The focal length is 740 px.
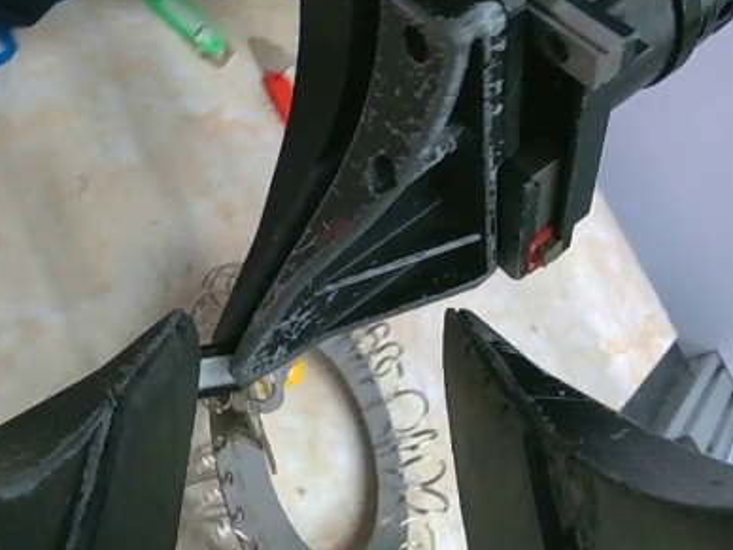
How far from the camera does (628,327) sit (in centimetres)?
65.3

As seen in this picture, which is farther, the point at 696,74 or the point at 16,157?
the point at 696,74

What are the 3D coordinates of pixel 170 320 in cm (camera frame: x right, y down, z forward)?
(-3.7, 0.8, 13.7)

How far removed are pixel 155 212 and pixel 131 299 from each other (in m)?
0.045

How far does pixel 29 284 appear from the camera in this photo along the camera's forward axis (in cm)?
24.6

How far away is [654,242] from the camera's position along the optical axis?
813 millimetres

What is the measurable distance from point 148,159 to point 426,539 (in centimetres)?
21.2

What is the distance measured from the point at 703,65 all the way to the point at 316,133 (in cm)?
69.8

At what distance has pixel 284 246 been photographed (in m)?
0.187

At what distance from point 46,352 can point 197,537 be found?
0.082m

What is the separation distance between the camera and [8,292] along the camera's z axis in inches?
9.44

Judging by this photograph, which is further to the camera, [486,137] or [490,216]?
[490,216]

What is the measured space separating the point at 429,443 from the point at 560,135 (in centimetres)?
23.8

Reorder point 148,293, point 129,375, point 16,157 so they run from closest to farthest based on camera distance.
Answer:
1. point 129,375
2. point 16,157
3. point 148,293

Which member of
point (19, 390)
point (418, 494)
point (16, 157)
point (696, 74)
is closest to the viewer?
point (19, 390)

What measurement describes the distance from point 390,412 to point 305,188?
0.678 feet

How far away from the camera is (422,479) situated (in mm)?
363

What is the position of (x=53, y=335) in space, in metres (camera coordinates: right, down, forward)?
(-0.107, 0.021, 0.246)

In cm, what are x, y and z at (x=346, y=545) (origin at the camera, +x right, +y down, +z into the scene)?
(-0.9, 11.0, 30.7)

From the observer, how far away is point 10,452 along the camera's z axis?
0.256 feet

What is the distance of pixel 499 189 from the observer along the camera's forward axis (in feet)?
0.594

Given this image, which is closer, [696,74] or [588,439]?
[588,439]

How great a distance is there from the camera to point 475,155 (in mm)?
167
